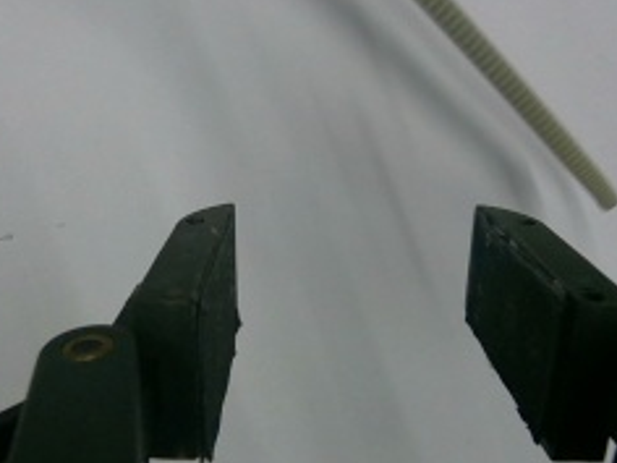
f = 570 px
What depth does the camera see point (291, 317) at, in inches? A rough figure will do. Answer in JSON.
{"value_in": 8}
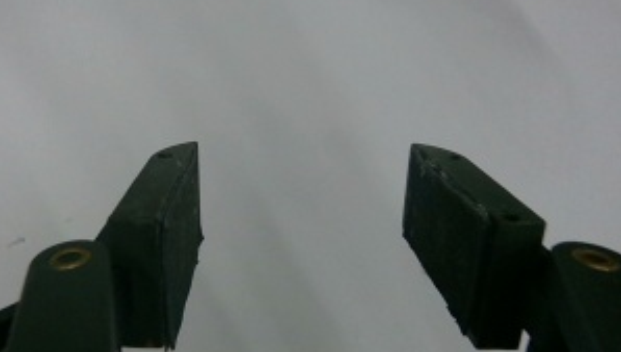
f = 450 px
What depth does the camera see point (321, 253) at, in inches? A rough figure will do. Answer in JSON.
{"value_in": 8}
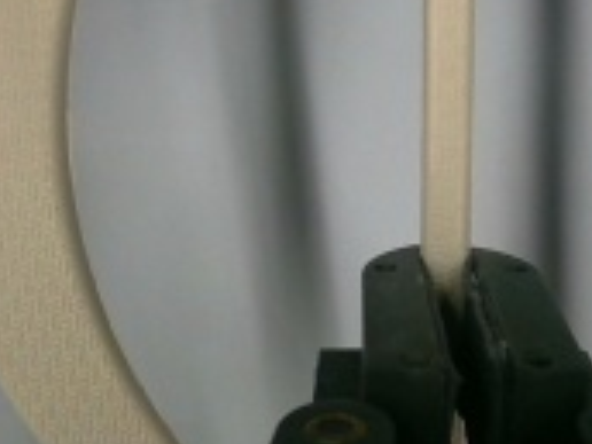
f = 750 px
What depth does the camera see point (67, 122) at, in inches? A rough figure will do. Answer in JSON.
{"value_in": 3}
